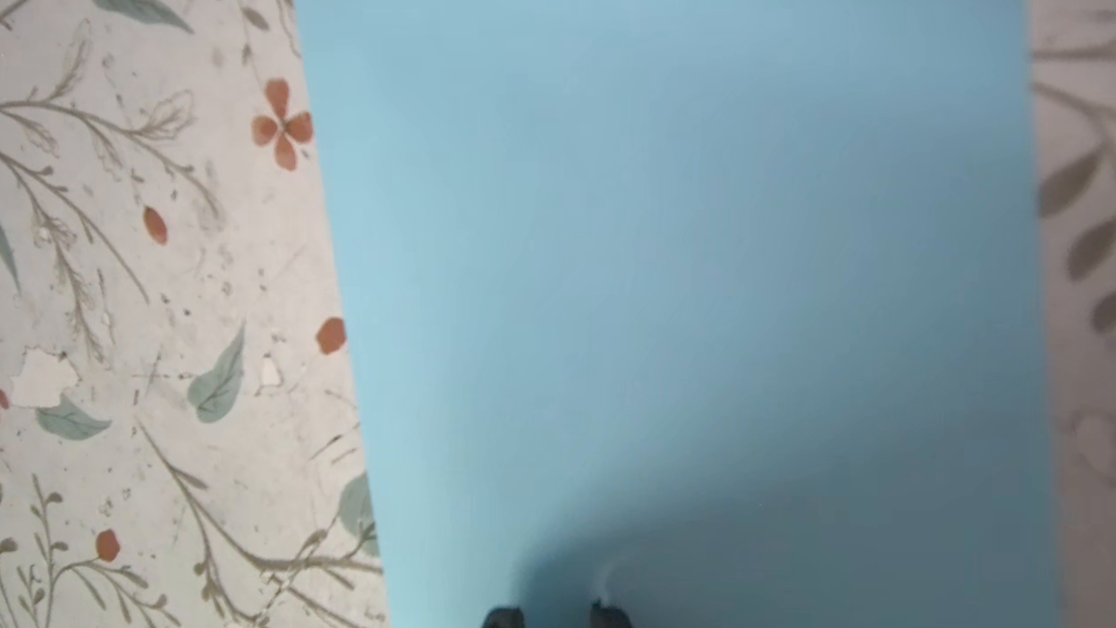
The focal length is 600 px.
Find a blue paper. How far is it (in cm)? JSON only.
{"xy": [667, 64], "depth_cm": 7.8}
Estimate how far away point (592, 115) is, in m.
0.083
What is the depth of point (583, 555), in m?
0.096
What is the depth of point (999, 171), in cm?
6.6
